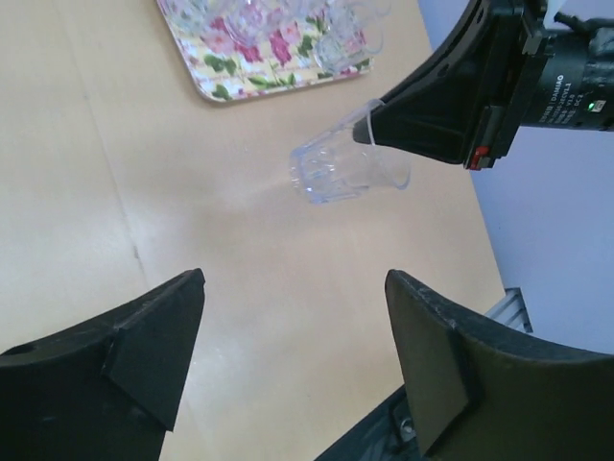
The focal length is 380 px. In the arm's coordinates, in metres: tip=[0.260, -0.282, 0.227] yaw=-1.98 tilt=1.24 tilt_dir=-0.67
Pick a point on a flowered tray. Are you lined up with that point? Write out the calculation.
Flowered tray: pixel (228, 71)
Going straight down, the gripper lands at: (148, 309)
Gap right in the image ≈ 0.053 m
Gap up in the image ≈ 0.253 m
Image right, in the arm's axes = (cos(yaw), sin(yaw)) = (cos(-1.98), sin(-1.98)) = (-0.398, -0.917)
Image up, in the arm's axes = (-sin(yaw), cos(yaw)) = (0.917, -0.398)
Move = gap right × image right + gap up × image up = 0.053 × (-0.398, -0.917) + 0.253 × (0.917, -0.398) = (0.211, -0.149) m
Goal = tip + move = (0.260, -0.282) + (0.211, -0.149) = (0.471, -0.431) m
Length of the move = √(0.211² + (-0.149)²) = 0.258 m
Lined up (within 0.02 m)? 0.258 ≥ 0.02, so no
